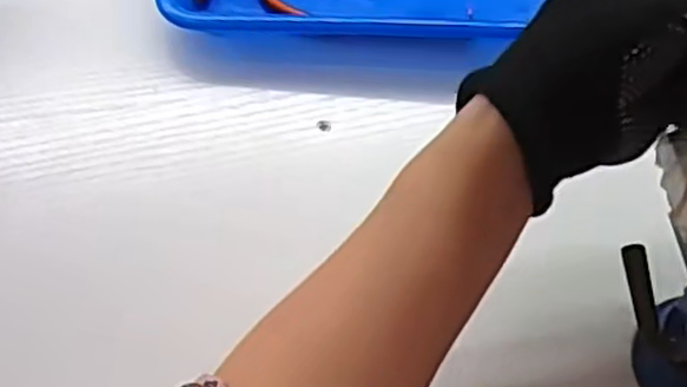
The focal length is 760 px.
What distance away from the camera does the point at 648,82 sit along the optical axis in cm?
29.1

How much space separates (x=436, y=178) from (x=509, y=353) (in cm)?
10.6

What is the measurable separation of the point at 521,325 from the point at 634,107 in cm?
11.1

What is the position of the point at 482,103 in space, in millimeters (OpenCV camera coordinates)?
(50, -33, 289)

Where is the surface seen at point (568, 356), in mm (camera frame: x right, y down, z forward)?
(97, 71, 355)

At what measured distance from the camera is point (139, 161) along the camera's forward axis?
40.5 centimetres

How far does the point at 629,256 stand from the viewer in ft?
1.12

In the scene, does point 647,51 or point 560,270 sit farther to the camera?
point 560,270

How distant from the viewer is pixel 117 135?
0.41 m

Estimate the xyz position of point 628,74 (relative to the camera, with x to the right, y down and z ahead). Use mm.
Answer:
(100, -43, 287)

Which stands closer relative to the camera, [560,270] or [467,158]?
[467,158]

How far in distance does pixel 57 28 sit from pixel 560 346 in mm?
359

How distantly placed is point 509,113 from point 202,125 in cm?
18.6

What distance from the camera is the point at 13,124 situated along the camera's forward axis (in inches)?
16.14

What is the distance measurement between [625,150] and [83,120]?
272mm

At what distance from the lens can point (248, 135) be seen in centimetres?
41.1

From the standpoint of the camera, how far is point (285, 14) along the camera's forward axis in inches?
17.66

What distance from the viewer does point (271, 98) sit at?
0.43 metres

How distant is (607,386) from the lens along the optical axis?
0.35 m

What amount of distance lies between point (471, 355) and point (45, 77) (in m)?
0.32
